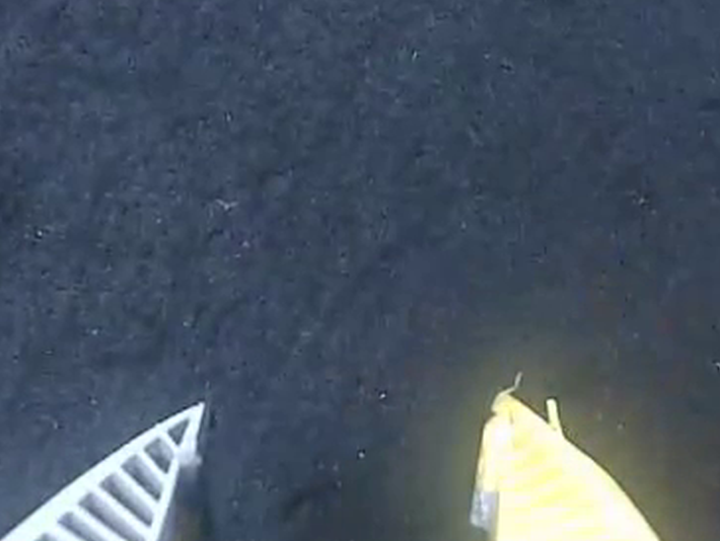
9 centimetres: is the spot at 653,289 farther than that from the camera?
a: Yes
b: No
a: Yes
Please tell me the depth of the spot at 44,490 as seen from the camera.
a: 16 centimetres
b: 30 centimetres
a: 16 centimetres
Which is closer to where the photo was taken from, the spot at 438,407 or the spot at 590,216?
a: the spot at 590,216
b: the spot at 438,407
b: the spot at 438,407
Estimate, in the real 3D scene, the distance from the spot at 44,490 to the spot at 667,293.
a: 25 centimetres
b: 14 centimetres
b: 14 centimetres
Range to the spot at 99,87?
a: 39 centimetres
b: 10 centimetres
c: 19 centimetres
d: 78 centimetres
c: 19 centimetres
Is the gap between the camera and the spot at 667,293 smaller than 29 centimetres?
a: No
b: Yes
b: Yes
